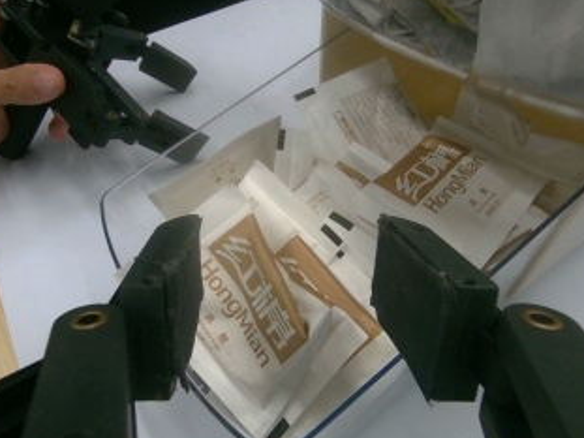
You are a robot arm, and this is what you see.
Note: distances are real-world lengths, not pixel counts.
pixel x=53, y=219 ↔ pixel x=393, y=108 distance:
199 millimeters
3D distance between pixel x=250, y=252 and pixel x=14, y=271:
160 millimeters
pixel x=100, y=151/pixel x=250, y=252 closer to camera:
pixel x=250, y=252
